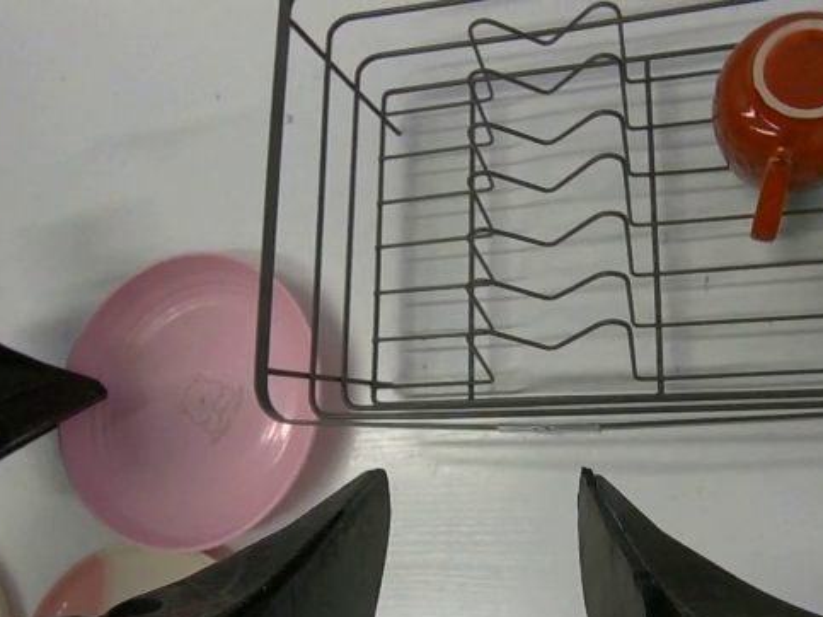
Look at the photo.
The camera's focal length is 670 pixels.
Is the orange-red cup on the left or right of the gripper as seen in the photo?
Right

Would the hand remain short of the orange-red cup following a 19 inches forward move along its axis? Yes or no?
No

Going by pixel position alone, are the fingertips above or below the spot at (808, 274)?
Below

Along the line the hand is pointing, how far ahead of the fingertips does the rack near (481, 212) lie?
11.5 inches

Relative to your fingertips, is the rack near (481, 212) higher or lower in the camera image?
Higher

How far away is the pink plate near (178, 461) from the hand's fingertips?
15.0 inches

